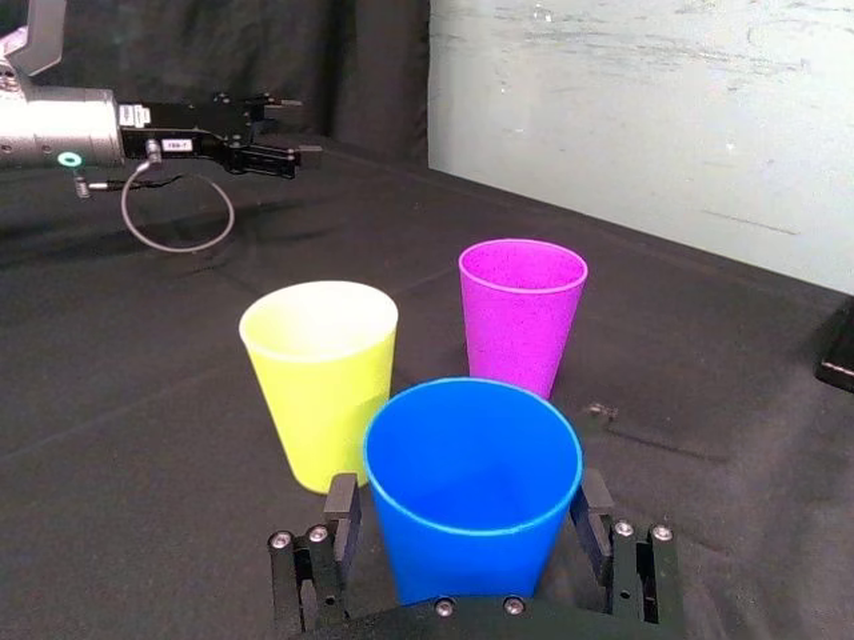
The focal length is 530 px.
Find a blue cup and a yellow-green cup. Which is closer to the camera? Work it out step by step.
Blue cup: pixel (473, 460), depth ≈ 19.5 cm
Yellow-green cup: pixel (318, 339), depth ≈ 24.6 cm
Comparison: 19.5 < 24.6
Answer: blue cup
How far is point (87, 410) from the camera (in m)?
0.287
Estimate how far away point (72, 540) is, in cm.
21.7
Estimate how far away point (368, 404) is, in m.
0.213
